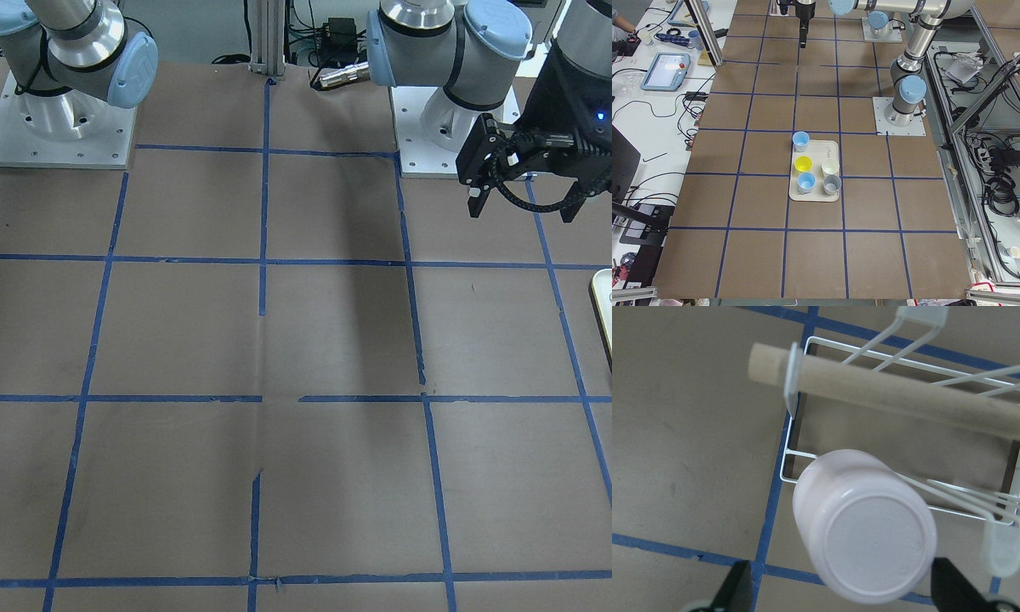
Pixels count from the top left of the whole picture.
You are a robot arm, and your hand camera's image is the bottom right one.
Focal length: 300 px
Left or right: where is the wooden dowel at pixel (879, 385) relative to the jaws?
right
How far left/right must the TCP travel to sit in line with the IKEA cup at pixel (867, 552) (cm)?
1.0 cm right
